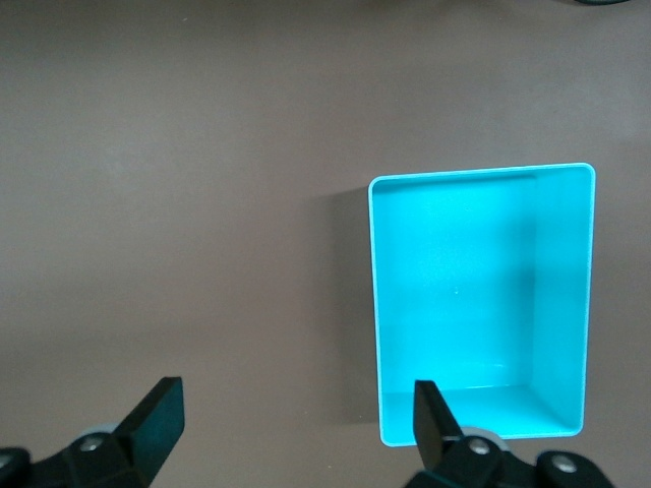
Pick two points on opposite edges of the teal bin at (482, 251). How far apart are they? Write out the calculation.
Physical size: about 25.0 cm
Edges: (376, 309), (588, 299)
Apparent size = sqrt((588 - 376)^2 + (309 - 299)^2) = 212 px
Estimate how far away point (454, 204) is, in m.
0.52
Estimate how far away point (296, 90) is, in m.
0.50
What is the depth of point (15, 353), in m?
0.56
